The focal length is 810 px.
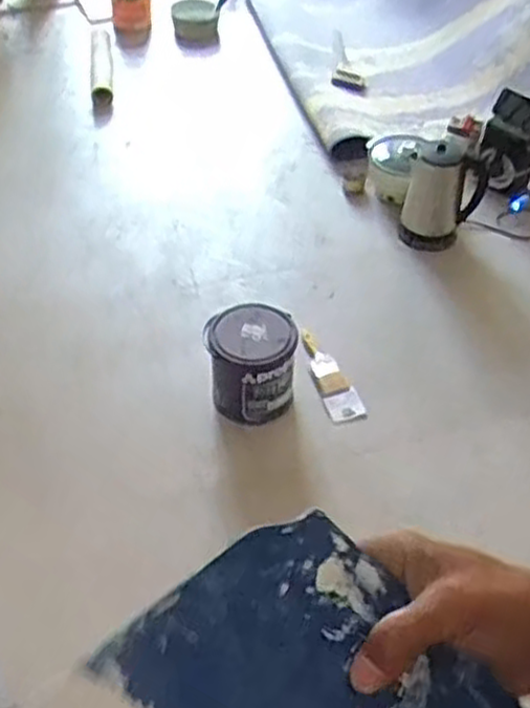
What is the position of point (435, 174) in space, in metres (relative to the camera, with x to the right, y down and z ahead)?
(0.421, -0.443, 2.013)

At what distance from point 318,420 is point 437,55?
146.2 cm

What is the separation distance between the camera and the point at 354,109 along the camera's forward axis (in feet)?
8.06

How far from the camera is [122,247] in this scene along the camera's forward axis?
81.21 inches

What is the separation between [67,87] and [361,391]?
1564mm

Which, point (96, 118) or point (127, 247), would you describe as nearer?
point (127, 247)

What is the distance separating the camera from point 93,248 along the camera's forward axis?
2.07 metres

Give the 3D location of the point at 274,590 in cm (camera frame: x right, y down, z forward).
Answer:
(0.4, 10.2, 34.7)

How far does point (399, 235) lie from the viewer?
2157 millimetres

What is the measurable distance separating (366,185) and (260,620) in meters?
1.99

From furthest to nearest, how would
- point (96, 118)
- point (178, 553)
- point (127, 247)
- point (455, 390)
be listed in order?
point (96, 118)
point (127, 247)
point (455, 390)
point (178, 553)

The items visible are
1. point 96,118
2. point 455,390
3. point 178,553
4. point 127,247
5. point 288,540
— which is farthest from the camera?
point 96,118

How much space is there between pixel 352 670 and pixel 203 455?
1443 millimetres

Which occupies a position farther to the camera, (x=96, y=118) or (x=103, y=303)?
(x=96, y=118)

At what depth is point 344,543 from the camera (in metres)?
0.36

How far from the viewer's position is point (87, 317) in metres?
2.00

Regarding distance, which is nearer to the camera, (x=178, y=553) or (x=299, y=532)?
(x=299, y=532)

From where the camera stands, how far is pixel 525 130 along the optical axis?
2.29m

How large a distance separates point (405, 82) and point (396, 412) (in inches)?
54.54

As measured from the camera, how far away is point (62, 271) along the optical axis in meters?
2.11

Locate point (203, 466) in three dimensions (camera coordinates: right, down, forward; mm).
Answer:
(-134, 245, 1761)

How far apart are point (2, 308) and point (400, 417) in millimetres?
1021

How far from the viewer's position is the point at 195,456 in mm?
1768
